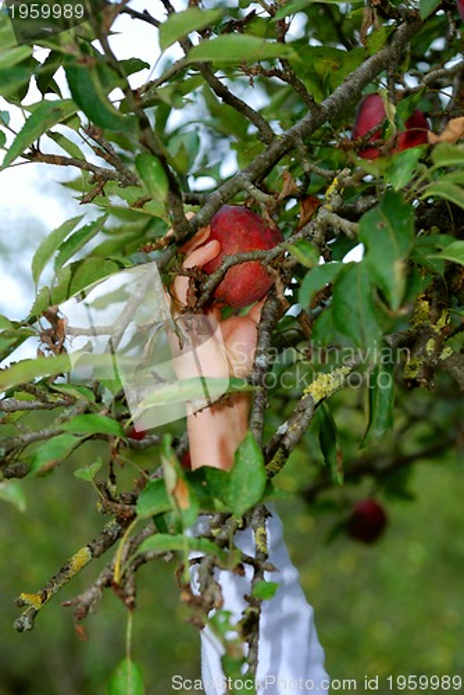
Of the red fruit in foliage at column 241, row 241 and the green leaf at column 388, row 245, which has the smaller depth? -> the green leaf
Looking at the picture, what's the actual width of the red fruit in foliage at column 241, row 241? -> approximately 7.8 cm
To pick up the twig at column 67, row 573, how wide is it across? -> approximately 1.1 cm
